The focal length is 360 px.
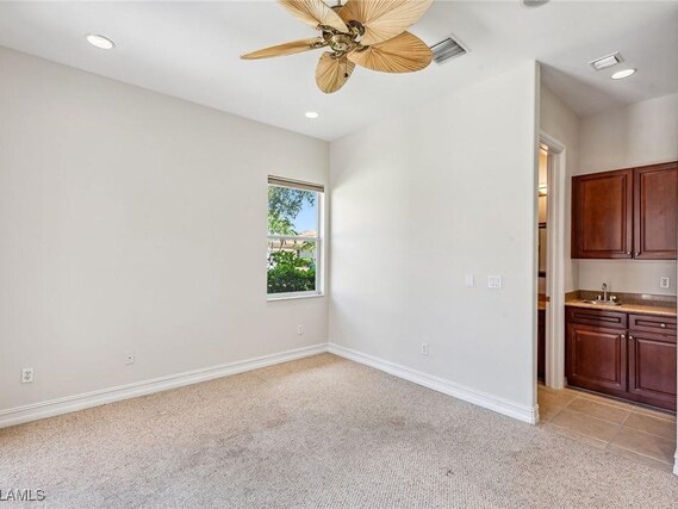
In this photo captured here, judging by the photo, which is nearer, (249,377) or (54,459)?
(54,459)

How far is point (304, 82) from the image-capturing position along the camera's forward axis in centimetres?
325

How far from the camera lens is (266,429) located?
2.73 m

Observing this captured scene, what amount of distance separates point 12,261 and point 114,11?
2.00 m

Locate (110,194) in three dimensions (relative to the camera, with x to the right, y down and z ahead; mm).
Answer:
(-2046, -534, 3215)

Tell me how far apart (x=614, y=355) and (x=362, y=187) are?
3.09 metres

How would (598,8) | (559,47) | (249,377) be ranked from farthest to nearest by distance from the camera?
(249,377), (559,47), (598,8)

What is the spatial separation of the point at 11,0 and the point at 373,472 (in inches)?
145

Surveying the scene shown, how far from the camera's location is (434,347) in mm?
3586

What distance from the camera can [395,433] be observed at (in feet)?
8.77

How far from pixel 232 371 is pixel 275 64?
3117 millimetres

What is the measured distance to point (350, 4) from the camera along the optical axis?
172 centimetres

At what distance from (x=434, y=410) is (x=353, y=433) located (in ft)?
2.67

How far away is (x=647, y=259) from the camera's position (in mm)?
3306

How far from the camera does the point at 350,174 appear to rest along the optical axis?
460 cm

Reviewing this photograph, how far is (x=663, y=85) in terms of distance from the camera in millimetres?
3125

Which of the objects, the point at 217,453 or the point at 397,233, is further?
the point at 397,233

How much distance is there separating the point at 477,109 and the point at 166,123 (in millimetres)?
2984

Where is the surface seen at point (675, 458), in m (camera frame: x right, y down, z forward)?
(2.07, 1.26, 2.17)

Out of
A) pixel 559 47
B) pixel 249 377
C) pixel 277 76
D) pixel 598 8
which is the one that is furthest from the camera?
pixel 249 377

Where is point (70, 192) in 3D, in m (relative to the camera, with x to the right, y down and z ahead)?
(-2.26, -0.52, 3.03)

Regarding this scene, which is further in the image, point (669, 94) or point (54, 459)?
point (669, 94)

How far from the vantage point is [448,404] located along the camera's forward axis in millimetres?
3184
